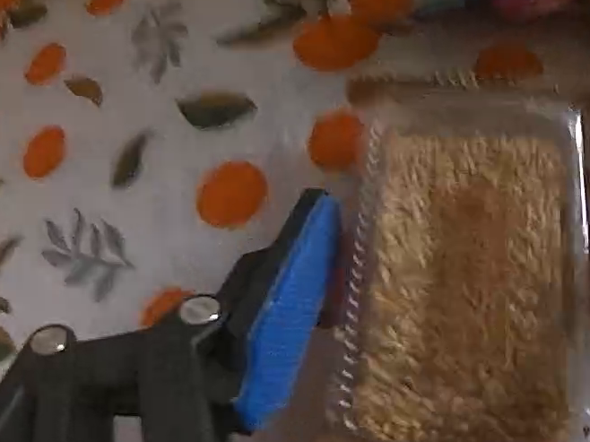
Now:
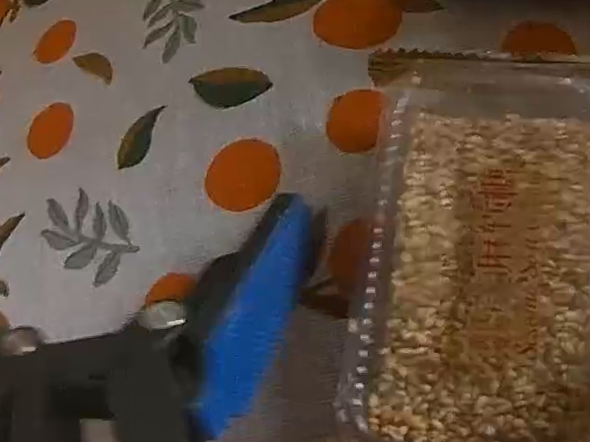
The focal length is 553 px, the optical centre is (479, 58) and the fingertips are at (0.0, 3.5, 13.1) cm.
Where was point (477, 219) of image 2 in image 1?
[450, 234]
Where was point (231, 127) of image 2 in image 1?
[219, 149]
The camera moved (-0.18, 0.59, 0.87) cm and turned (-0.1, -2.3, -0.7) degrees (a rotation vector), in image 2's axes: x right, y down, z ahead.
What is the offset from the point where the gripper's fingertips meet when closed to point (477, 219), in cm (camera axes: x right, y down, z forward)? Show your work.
Match in image 1: (450, 234)
Lens distortion: too large to triangulate
Depth by eye ≈ 10.1 cm
Right of the camera = (x - centre x) * depth / focal length = (477 - 479) * 10.1 / 553 = 0.0 cm
Down from the camera = (y - centre y) * depth / focal length = (219 - 58) * 10.1 / 553 = 2.9 cm
Offset = (right, down, depth) - fingertips = (0.0, 2.9, 10.1) - (0.0, 3.5, 13.1) = (0.0, -0.6, -3.0) cm
Between the fingers? maybe
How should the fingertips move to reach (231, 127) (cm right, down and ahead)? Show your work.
Match in image 1: (219, 149)
Lens distortion: too large to triangulate
Depth by eye ≈ 13.7 cm
Right of the camera ≈ -6.6 cm
Down from the camera ≈ 1.8 cm
Offset = (right, down, depth) - fingertips = (-6.6, 1.8, 13.7) - (0.0, 3.5, 13.1) = (-6.6, -1.7, 0.6) cm
Between the fingers? no
